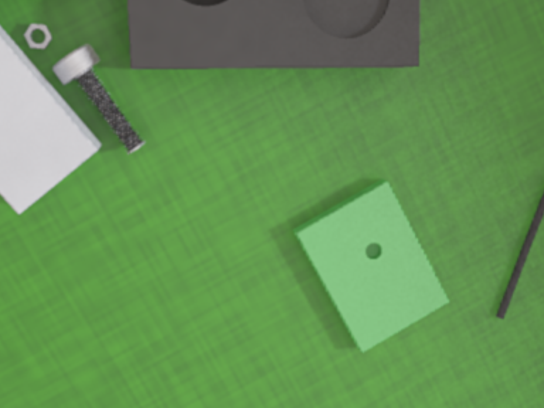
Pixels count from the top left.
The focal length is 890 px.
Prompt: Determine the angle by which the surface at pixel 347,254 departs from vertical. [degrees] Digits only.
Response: 90

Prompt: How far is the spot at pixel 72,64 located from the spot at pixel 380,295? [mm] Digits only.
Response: 173

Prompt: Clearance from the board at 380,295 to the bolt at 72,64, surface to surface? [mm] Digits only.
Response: 79

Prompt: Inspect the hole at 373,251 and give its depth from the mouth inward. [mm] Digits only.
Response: 6

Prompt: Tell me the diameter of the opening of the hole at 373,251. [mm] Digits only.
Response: 8

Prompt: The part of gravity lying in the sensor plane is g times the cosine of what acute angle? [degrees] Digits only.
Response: 79

